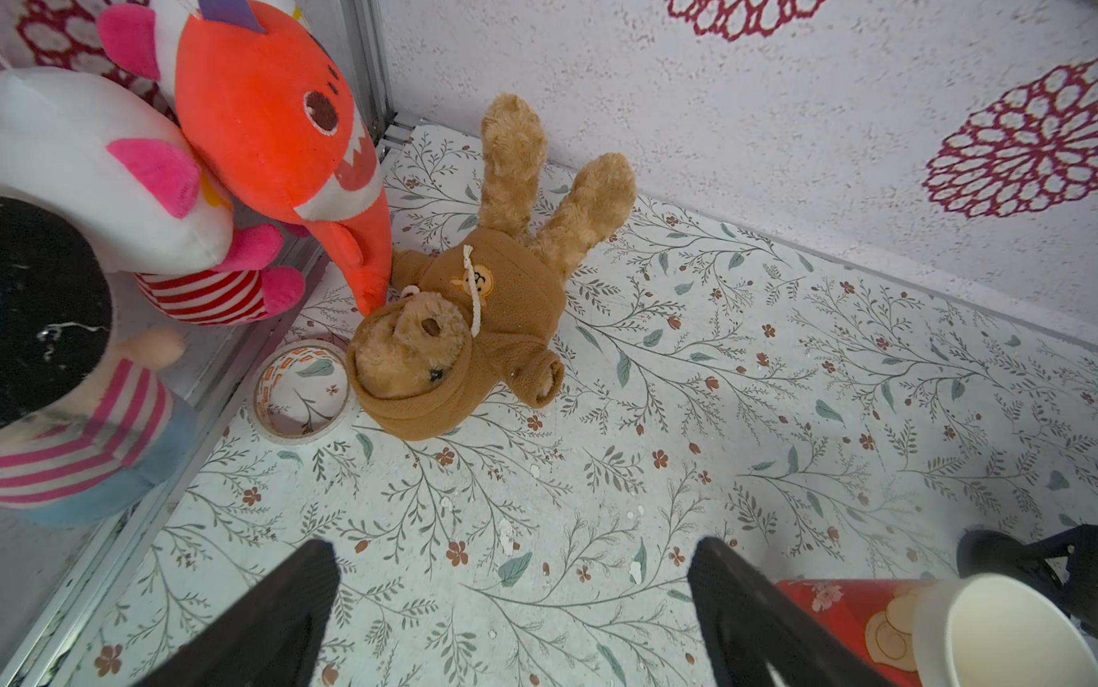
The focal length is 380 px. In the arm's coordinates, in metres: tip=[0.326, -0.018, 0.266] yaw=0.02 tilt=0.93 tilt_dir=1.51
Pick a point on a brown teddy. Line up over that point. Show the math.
Brown teddy: pixel (440, 344)
Spot straight below the gripper: (490, 548)
Offset right in the picture: about -0.044 m
Offset up in the picture: about 0.126 m
Picture right, in the arm's axes = (cos(yaw), sin(yaw)) = (cos(0.02), sin(0.02)) = (1.000, 0.020)
Picture up, in the arm's axes = (-sin(yaw), cos(yaw)) = (-0.020, 1.000)
Move = offset right * picture right + offset up * picture up = -0.044 * (1.000, 0.020) + 0.126 * (-0.020, 1.000) = (-0.047, 0.125) m
New position = tip + move = (0.326, -0.018) + (-0.047, 0.125) = (0.279, 0.107) m
Length of the move = sqrt((-0.047)^2 + 0.125^2) = 0.134 m
Lined up already (within 0.02 m)? 0.134 >= 0.02, so no
